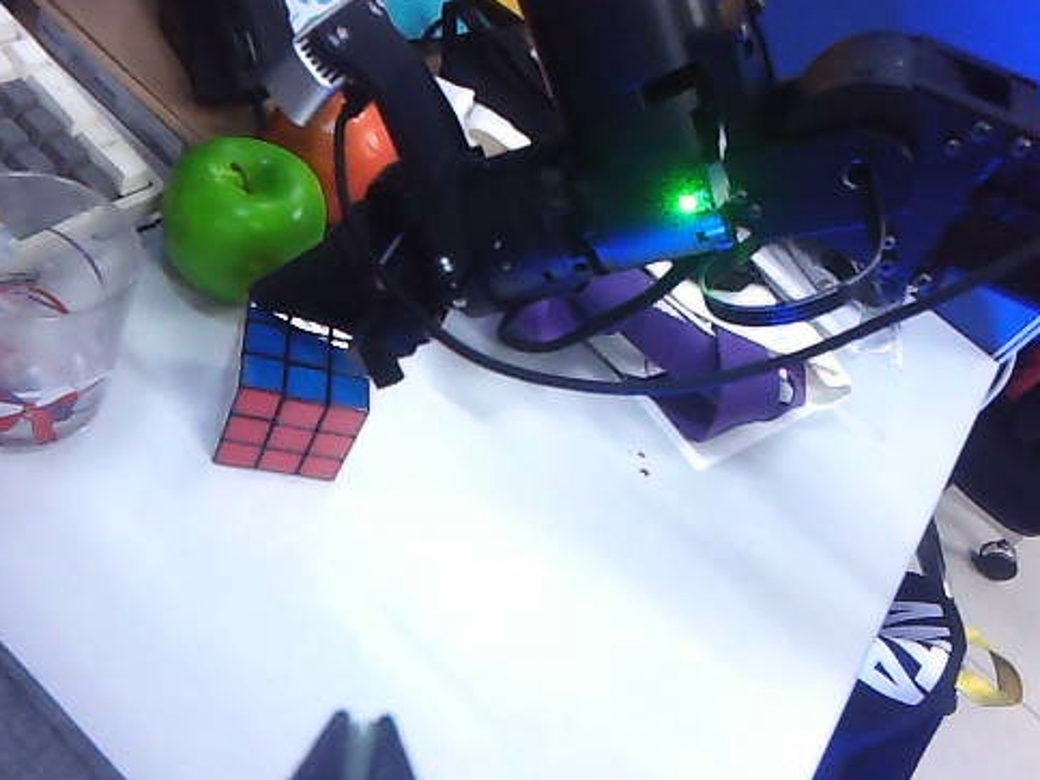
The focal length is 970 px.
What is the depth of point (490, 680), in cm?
42.1
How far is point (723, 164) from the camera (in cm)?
31.9
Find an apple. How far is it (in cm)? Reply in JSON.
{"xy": [246, 211], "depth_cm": 45.8}
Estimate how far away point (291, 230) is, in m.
0.468
